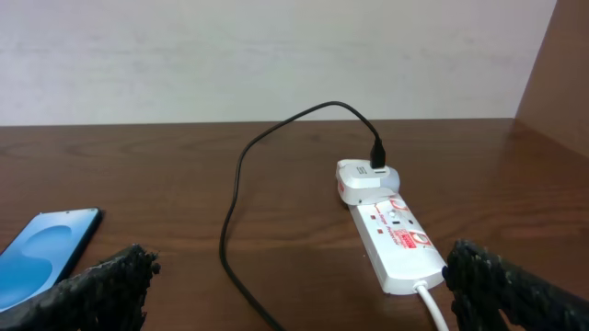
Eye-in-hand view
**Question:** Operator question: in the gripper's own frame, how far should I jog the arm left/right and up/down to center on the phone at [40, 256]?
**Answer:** Shift 25.1 cm left and 13.4 cm down.

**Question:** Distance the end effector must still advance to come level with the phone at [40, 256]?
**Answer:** I'd say 15.5 cm.

